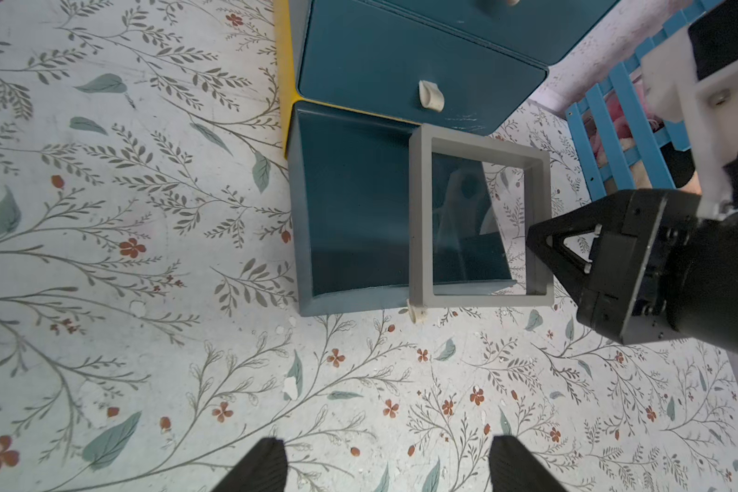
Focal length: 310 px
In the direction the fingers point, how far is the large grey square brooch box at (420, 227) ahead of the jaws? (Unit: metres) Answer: Measured along the approach axis, the fingertips are short of the large grey square brooch box at (420, 227) by 0.123 m.
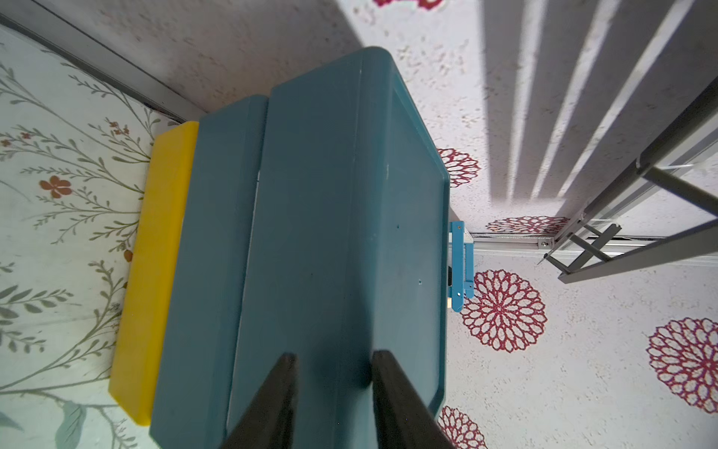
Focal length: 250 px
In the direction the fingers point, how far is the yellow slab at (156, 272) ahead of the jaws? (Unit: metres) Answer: Measured along the approach axis, the fingertips are short of the yellow slab at (156, 272) by 0.078 m.
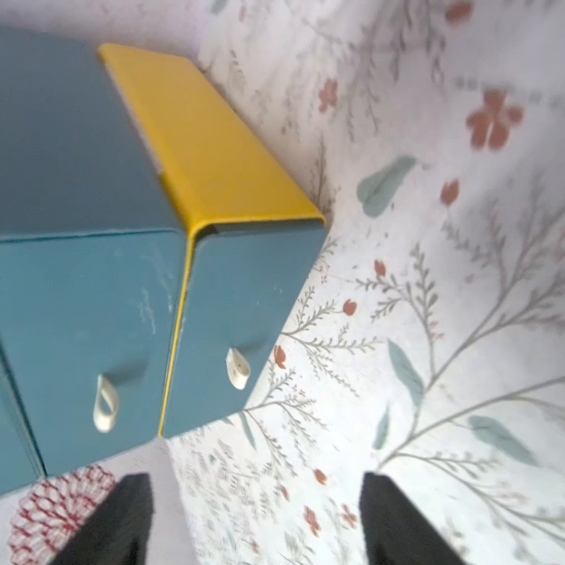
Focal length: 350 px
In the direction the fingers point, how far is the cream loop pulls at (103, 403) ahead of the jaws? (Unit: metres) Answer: Measured along the approach axis, the fingertips are short of the cream loop pulls at (103, 403) by 0.074 m.
